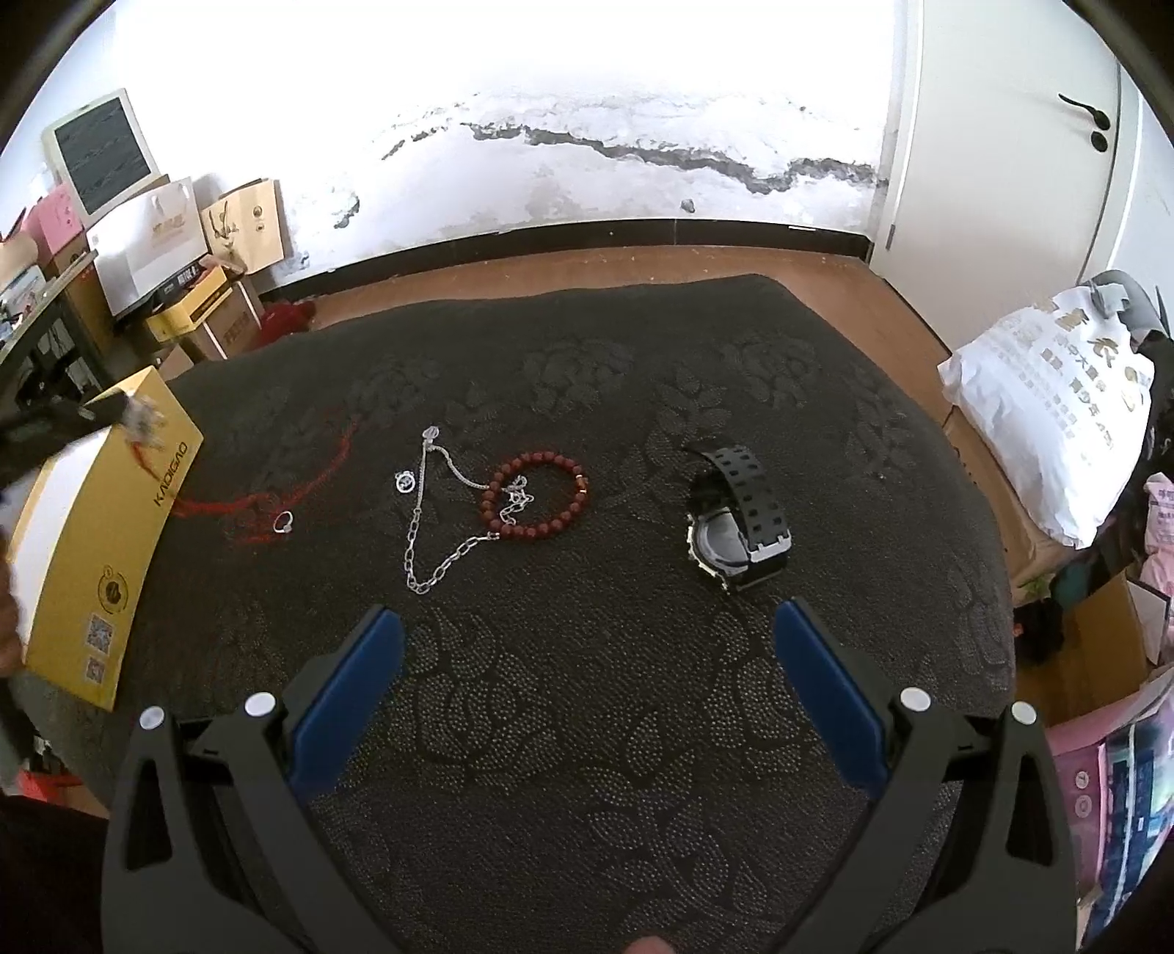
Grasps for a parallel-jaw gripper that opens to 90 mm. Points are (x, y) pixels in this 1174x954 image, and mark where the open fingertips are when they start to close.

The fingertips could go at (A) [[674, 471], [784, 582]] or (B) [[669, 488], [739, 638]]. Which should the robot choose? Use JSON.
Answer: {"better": "A", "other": "slips"}

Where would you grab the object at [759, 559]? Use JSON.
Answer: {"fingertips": [[673, 535], [792, 503]]}

